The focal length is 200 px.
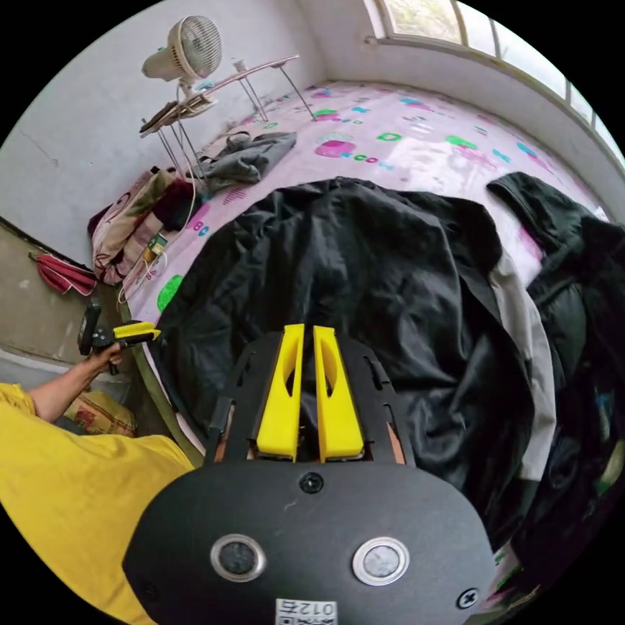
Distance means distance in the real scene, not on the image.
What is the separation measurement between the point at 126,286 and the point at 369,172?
0.995 meters

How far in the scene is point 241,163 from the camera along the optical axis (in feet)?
1.787

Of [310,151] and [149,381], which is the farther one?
[310,151]

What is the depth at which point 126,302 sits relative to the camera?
0.593 metres

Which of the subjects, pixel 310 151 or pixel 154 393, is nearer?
pixel 154 393

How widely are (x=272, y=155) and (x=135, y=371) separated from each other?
215.3 centimetres

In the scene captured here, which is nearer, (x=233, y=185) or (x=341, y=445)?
(x=341, y=445)

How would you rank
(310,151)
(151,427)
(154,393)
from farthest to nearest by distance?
(151,427) → (310,151) → (154,393)

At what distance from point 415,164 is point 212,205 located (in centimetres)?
69.5

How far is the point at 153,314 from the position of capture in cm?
51.8

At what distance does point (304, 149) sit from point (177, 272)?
63.5 cm

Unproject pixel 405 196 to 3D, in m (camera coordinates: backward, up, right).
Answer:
(-0.415, 0.282, 0.224)

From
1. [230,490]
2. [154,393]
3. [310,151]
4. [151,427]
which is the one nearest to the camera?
[230,490]

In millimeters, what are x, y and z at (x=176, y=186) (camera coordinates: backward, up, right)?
(-631, 534, -556)

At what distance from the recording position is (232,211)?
575 mm

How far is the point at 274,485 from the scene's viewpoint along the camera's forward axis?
0.040 m

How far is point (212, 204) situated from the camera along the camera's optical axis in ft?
2.064

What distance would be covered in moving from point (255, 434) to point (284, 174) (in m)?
0.726

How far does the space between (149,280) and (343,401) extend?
0.810m

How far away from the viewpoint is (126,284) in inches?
24.91

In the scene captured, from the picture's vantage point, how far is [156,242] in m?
0.593

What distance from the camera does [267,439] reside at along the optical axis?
58 mm

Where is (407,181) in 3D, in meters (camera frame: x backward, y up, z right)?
(-0.459, 0.364, 0.263)
